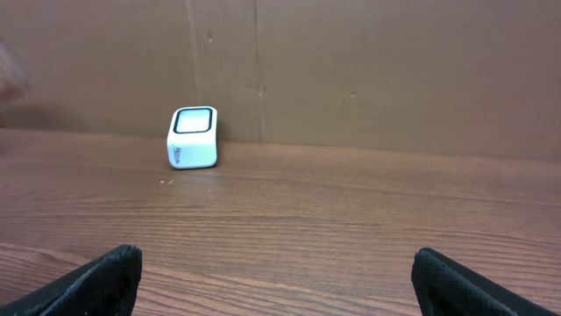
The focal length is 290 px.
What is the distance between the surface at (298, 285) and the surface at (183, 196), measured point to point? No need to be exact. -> 25 cm.
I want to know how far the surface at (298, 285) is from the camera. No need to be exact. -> 30 cm.
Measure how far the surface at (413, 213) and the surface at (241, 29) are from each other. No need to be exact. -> 45 cm.
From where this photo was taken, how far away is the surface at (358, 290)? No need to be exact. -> 30 cm.
